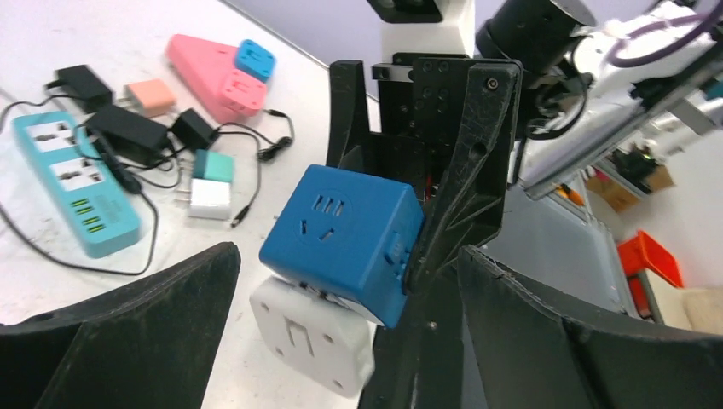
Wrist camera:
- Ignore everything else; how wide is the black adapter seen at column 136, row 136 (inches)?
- 1.9 in
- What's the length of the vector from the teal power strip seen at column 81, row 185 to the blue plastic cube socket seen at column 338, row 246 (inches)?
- 12.6 in
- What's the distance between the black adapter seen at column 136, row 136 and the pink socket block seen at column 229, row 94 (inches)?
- 5.2 in
